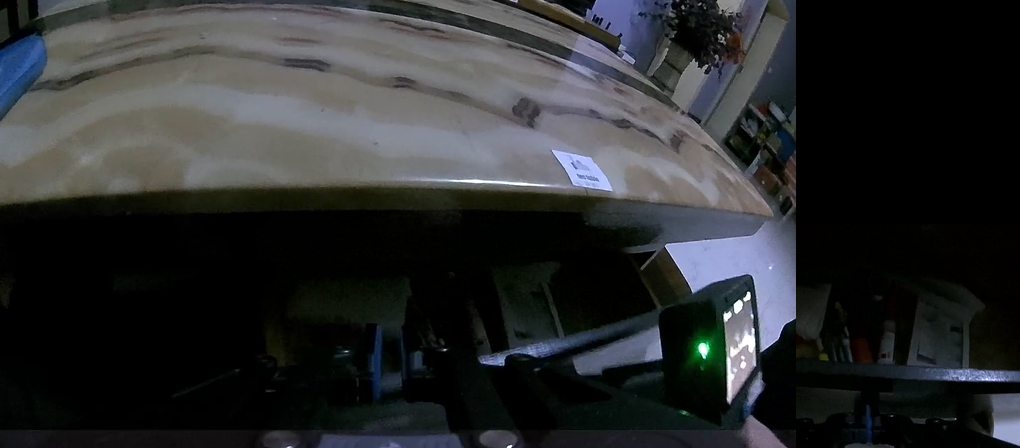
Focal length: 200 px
Question: How far back from the lens is the drawer located at <896, 375>?
A. 7 centimeters
B. 12 centimeters
Answer: A

Question: Give me the range from the camera to pixel <939, 372>.
A. 12 centimeters
B. 5 centimeters
C. 7 centimeters
D. 18 centimeters
Answer: C

Question: Tell me the distance from the camera to pixel <860, 430>.
A. 5 centimeters
B. 9 centimeters
Answer: B

Question: How far is pixel <881, 373> from where the picture was taken?
A. 4 centimeters
B. 7 centimeters
Answer: B

Question: Could you tell me how far apart pixel <939, 372> and pixel <881, 373> really are?
A. 2 centimeters
B. 5 centimeters
C. 9 centimeters
Answer: A

